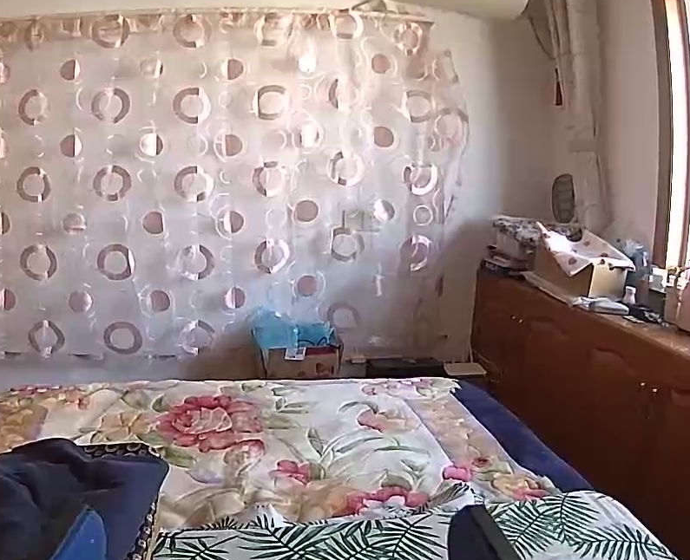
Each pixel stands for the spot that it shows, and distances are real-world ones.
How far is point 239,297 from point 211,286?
0.122 meters

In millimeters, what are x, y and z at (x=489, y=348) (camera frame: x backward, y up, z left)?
(-2259, -281, -631)

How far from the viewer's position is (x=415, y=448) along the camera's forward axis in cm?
116.5

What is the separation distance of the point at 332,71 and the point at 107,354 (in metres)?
1.443

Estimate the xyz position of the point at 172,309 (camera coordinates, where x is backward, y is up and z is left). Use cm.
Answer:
(-200.9, -10.6, 66.7)

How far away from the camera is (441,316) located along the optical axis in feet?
7.654

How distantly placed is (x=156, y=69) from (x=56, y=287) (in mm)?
925

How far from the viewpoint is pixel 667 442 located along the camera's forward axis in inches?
51.80

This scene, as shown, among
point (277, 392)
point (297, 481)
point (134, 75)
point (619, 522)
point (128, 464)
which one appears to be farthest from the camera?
point (134, 75)

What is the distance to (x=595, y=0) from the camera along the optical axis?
1976 mm

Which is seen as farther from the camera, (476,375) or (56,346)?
(476,375)

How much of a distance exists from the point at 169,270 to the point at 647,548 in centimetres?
186.1

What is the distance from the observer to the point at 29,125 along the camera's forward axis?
1.730 meters

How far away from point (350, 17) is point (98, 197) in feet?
4.030

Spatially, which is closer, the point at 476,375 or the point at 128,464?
the point at 128,464

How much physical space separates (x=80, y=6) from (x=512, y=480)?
84.34 inches

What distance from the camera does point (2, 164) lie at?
1.717 meters

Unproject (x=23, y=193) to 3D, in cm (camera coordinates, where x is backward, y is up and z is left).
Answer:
(-176.2, 37.8, 119.4)

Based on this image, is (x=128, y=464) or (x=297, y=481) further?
(x=297, y=481)

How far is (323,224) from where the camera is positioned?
213.6 centimetres

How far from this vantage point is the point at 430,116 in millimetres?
2188

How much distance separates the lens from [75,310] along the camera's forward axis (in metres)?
1.891

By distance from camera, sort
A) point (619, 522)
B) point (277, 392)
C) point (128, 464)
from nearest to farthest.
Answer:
1. point (128, 464)
2. point (619, 522)
3. point (277, 392)
